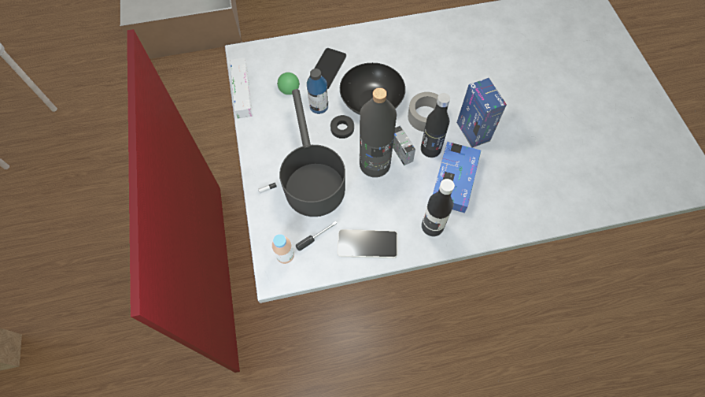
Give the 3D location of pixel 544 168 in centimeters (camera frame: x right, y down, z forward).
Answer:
(53.3, -8.2, 135.3)

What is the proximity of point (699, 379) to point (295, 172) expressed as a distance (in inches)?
73.23

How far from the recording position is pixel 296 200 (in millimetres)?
1218

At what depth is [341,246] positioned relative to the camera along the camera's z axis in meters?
1.248

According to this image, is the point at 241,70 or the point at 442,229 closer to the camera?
the point at 442,229

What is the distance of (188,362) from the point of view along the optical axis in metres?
2.009

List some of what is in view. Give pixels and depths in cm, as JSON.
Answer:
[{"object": "box", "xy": [403, 146], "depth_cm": 130.7}, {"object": "pot", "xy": [311, 173], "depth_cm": 134.7}, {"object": "phone", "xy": [367, 243], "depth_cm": 125.0}]

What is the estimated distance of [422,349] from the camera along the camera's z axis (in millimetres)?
2026

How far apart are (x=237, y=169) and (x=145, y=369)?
38.66 inches

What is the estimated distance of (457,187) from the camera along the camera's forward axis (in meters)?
1.285

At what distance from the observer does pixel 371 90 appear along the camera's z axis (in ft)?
4.828

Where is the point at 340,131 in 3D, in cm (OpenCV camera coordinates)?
(-3.5, -19.0, 138.9)

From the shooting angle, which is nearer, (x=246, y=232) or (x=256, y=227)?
(x=256, y=227)

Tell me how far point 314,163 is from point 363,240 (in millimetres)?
269

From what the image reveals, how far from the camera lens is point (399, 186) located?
1.332m

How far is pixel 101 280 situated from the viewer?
2165mm

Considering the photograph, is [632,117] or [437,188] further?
[632,117]

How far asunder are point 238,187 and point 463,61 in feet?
4.243
